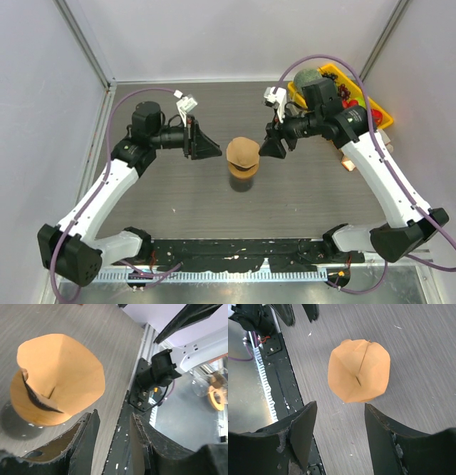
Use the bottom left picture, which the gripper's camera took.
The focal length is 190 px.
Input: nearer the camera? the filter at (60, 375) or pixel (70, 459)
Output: pixel (70, 459)
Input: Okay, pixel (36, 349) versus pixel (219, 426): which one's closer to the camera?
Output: pixel (36, 349)
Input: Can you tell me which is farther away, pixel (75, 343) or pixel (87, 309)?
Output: pixel (87, 309)
